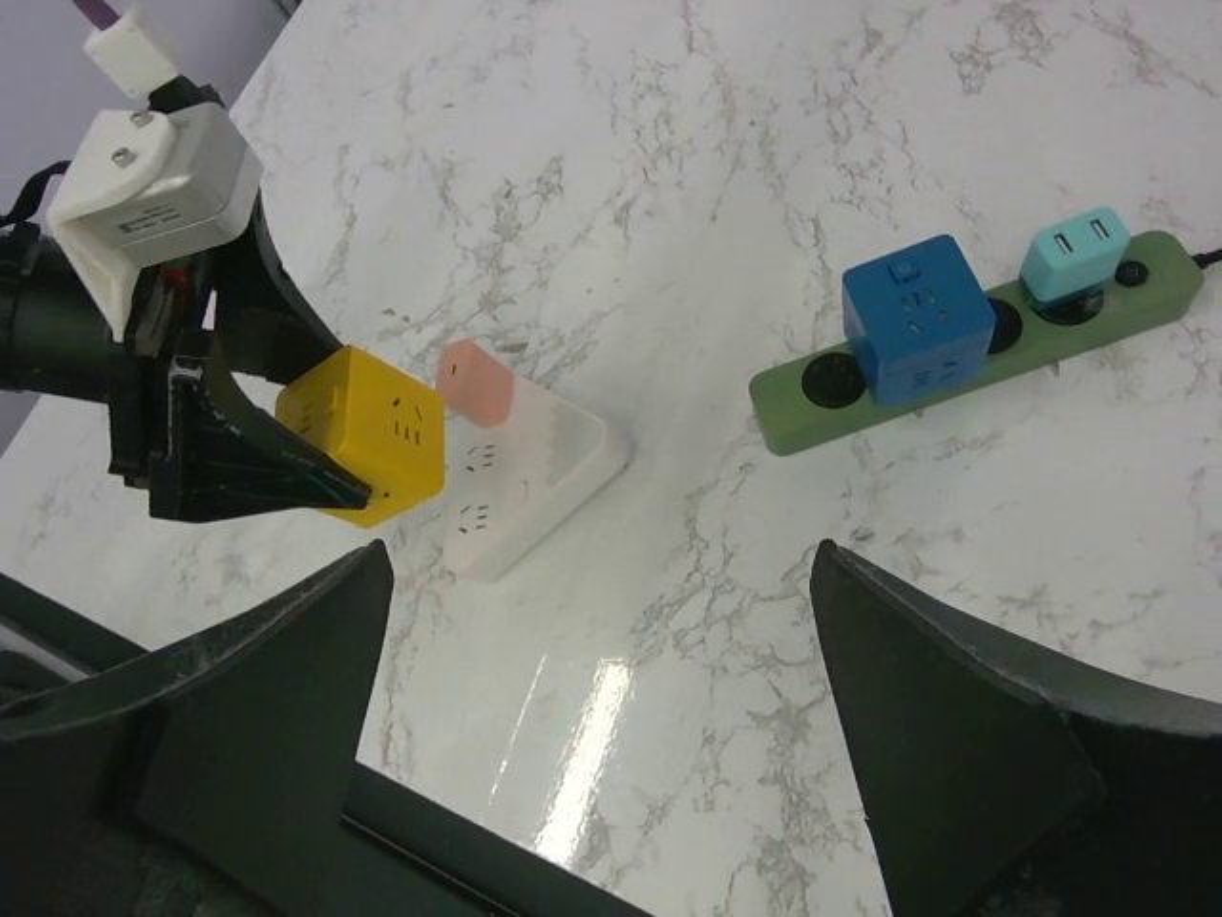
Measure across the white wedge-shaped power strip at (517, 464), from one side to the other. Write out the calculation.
Physical size ~ 11.2 cm
Edges: (449, 524), (581, 409)
Size in the image = sqrt((581 - 449)**2 + (524 - 409)**2) = 175 px
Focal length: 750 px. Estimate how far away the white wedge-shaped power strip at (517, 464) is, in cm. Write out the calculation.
Depth = focal length * physical size / size in the image = 750 * 11.2 / 175 = 48.0 cm
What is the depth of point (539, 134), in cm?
64.0
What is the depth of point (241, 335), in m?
0.332
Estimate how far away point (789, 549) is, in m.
0.435
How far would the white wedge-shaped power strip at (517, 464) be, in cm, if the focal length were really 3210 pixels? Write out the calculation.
Depth = focal length * physical size / size in the image = 3210 * 11.2 / 175 = 205.4 cm
